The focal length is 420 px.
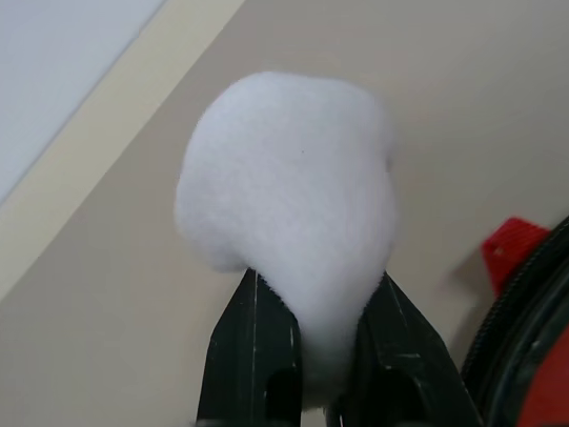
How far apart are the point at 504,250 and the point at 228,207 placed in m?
0.097

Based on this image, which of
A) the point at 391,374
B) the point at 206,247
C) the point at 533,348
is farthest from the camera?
the point at 533,348

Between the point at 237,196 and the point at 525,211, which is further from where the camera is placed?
the point at 525,211

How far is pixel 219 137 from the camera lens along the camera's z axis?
7.4cm

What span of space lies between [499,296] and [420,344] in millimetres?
75

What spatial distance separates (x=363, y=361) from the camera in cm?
6.3

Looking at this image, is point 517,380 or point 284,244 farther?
point 517,380

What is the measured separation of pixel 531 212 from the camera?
13.2cm

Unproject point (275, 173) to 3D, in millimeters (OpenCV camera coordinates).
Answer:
(-2, -7, 69)

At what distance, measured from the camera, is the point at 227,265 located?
0.271 feet

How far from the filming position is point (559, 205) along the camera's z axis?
0.129 metres

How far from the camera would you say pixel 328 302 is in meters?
0.064

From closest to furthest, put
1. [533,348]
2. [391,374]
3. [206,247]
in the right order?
[391,374]
[206,247]
[533,348]

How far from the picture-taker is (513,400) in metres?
0.110

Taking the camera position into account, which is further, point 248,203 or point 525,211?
point 525,211

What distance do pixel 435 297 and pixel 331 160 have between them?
0.086 m

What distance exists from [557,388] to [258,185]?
0.331 feet

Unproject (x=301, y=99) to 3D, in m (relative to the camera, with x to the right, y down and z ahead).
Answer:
(0.003, -0.020, 0.075)

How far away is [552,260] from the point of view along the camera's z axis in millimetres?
121

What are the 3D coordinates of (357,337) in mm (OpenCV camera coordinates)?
(12, 20, 66)

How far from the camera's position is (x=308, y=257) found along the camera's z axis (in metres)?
0.064
